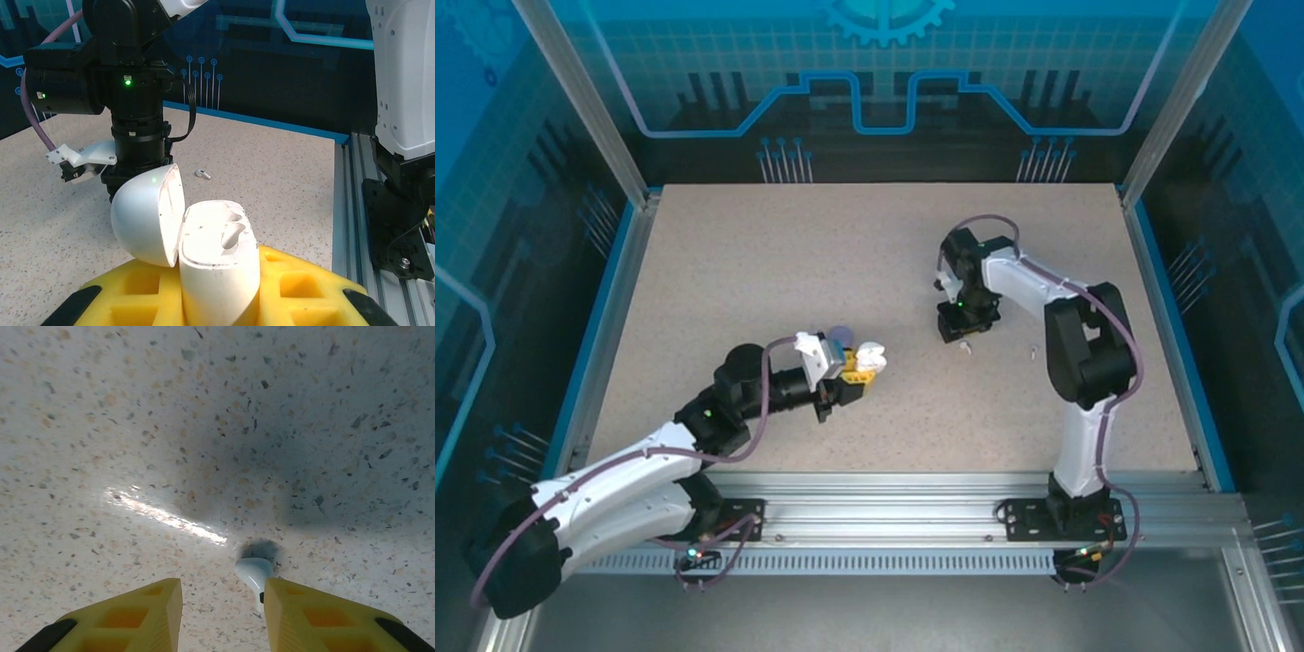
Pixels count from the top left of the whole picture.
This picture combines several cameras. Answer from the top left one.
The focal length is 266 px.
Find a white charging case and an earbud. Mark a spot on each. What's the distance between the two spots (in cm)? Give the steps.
White charging case: at (219, 260), depth ≈ 5.8 cm
Earbud: at (202, 173), depth ≈ 49.5 cm
Offset in the image plane ≈ 2.9 cm
Depth offset = 49.5 - 5.8 = 43.7 cm
Distance = √(offset in the image plane² + depth offset²) = √(2.9² + 43.7²) = 43.8 cm
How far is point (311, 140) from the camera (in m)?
0.627
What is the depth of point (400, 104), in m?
0.286
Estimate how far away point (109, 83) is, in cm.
26.6
